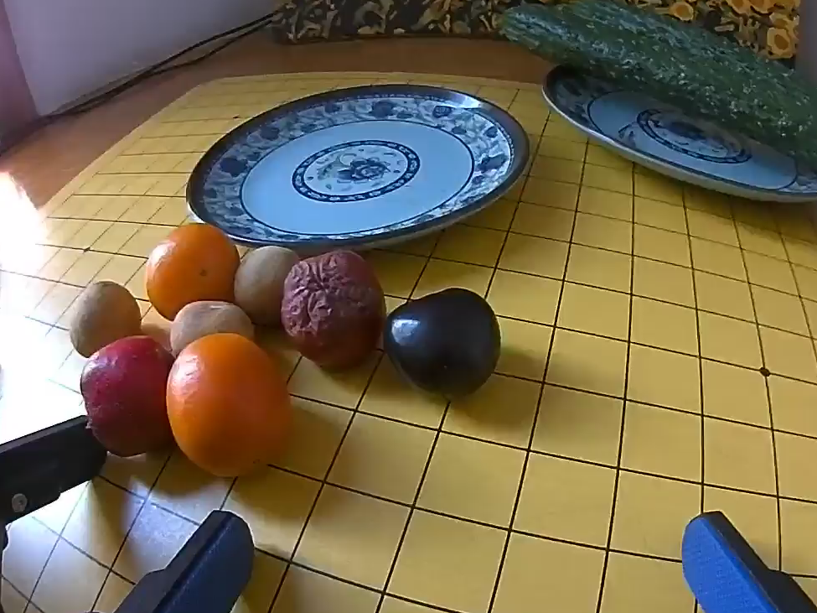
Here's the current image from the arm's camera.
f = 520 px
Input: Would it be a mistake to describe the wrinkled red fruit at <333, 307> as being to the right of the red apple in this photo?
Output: no
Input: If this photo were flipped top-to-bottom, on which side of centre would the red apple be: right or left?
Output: left
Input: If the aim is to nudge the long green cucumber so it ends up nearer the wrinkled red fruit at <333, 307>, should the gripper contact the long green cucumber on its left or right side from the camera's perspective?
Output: right
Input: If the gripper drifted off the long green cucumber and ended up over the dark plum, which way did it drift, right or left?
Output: left
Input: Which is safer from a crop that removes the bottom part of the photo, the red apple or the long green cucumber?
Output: the long green cucumber
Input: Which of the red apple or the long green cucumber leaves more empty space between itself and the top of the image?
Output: the red apple
